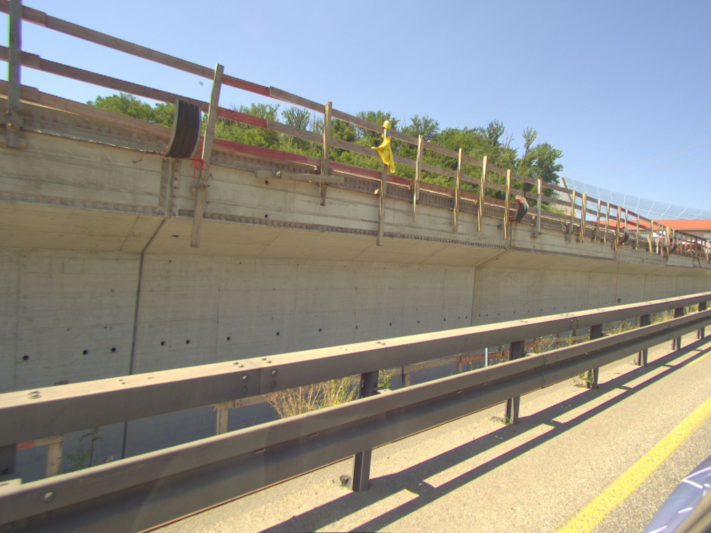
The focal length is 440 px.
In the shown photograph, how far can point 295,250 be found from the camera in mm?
8904

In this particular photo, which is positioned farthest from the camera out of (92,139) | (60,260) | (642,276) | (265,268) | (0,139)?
(642,276)

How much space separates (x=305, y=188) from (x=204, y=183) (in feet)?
6.76

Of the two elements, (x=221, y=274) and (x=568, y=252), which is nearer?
(x=221, y=274)

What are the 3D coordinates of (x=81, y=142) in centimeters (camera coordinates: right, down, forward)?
(-356, -155, 562)

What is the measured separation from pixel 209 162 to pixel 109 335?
307cm

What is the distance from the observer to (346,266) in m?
10.2

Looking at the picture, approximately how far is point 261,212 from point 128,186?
2137 millimetres

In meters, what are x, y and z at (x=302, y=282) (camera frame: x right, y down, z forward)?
(-1.13, 0.32, 9.41)

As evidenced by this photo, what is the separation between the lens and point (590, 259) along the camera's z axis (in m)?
18.3

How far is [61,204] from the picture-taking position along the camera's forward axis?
5.51 metres

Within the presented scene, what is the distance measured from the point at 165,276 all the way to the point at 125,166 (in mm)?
2093

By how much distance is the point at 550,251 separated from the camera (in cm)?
1523

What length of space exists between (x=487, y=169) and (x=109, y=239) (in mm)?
9141

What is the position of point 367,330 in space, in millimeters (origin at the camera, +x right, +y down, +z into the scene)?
(276, 1493, 10761)

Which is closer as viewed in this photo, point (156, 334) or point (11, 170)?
point (11, 170)

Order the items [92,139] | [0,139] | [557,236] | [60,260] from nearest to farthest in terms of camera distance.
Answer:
[0,139] < [92,139] < [60,260] < [557,236]

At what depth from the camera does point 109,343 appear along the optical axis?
685cm

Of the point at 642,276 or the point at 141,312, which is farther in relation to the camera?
the point at 642,276

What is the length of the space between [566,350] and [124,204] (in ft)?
37.5

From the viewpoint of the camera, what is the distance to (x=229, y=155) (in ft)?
23.1

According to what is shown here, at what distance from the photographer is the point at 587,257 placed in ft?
58.2

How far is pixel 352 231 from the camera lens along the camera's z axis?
891cm
